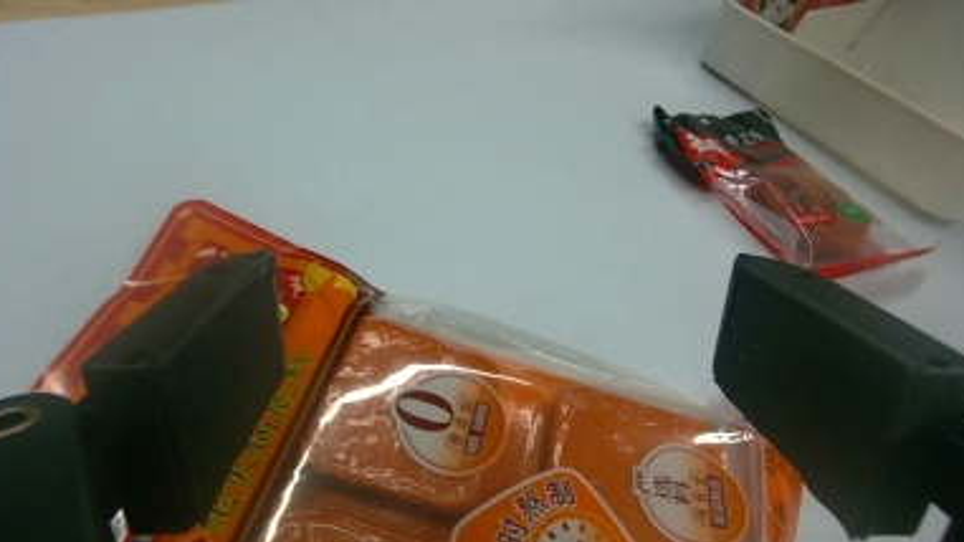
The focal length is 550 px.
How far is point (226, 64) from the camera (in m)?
0.305
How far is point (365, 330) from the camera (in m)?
0.192
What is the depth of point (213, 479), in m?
0.074
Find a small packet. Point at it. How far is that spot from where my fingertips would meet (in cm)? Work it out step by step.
Where the fingertips would meet: pixel (490, 280), depth ≈ 10.8 cm
Small packet: pixel (810, 221), depth ≈ 28.6 cm
Forward = object depth - fingertip depth = 28.6 - 10.8 = 17.8 cm
Right of the fingertips ≈ 17.6 cm
Down from the fingertips ≈ -3.9 cm
Distance = √(forward² + right² + down²) = √(17.8² + 17.6² + (-3.9)²) = 25.3 cm
